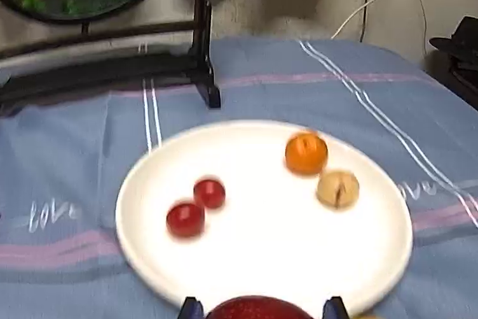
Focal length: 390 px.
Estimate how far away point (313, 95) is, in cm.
55.4
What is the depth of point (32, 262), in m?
0.29
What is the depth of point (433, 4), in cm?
124.3
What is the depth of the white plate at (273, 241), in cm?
33.1
